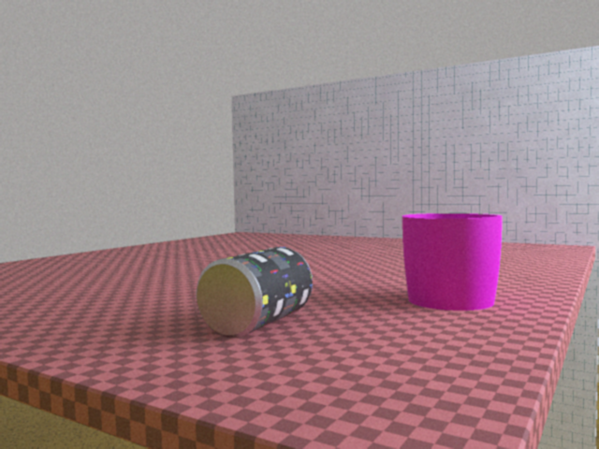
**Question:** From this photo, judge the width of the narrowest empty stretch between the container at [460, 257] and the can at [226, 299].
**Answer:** Approx. 12.3 cm.

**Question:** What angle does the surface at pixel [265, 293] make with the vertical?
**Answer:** Approx. 10 deg.

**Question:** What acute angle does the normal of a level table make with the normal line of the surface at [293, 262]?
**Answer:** Approx. 48 deg.

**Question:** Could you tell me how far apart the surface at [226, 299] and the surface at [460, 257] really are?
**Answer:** Approx. 25.6 cm.

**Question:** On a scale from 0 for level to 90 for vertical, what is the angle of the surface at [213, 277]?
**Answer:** Approx. 90 deg.

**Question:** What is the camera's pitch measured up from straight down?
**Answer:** Approx. 86 deg.

